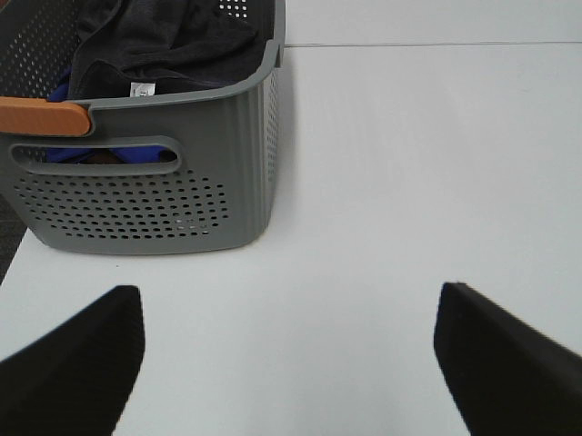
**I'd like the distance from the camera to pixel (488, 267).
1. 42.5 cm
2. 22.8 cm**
1

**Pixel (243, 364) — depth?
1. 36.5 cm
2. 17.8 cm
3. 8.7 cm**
1

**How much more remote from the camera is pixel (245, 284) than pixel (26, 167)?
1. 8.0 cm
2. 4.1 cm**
1

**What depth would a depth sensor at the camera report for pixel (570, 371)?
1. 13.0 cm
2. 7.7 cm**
2

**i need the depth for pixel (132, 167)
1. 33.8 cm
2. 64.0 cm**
1

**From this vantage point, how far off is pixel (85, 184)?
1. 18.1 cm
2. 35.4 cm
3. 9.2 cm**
2

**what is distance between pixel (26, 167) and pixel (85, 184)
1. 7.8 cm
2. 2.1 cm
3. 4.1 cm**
3

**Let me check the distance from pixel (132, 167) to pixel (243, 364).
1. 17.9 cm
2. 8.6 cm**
1

